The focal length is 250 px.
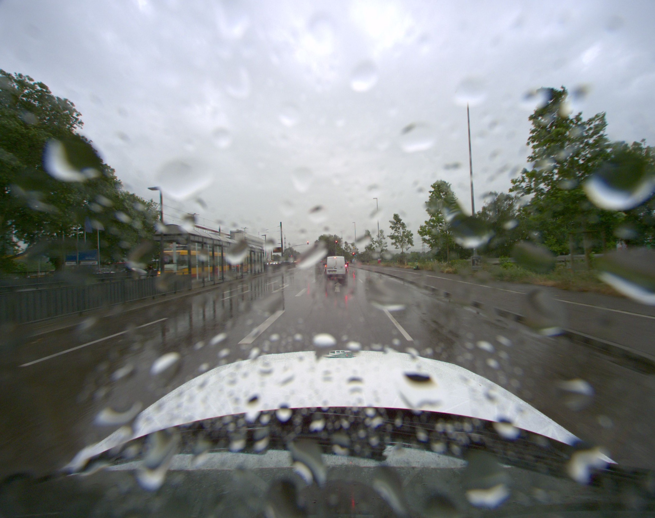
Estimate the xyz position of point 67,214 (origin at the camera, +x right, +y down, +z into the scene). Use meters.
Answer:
(-25.88, -4.14, 23.98)

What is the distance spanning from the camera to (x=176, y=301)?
9.57m

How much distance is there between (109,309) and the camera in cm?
727

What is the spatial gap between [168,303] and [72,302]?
2.92 m

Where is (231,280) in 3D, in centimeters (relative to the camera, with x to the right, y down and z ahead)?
(-737, 162, 1795)

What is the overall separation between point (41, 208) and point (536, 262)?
48.4m

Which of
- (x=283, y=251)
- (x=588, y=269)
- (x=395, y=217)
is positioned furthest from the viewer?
(x=283, y=251)

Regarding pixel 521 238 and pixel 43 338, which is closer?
pixel 43 338

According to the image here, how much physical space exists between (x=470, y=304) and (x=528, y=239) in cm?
6451

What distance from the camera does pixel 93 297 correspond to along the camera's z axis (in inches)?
275

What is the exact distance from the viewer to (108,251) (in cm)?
4412

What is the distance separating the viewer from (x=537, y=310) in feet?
20.1

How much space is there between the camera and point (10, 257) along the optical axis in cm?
2437

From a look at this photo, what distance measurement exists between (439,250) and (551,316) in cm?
7072

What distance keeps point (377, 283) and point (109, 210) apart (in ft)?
129

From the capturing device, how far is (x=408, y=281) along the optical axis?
51.6 feet

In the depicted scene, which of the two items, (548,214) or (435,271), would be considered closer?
(548,214)

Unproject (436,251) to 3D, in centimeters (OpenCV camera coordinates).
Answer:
(3137, -186, 7382)

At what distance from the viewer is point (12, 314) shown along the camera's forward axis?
16.8 ft

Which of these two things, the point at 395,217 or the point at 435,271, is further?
the point at 395,217

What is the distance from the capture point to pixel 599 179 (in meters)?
9.22

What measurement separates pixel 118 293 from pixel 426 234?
2167 cm

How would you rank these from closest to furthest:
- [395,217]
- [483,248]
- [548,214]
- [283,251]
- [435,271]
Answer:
[548,214], [435,271], [395,217], [283,251], [483,248]
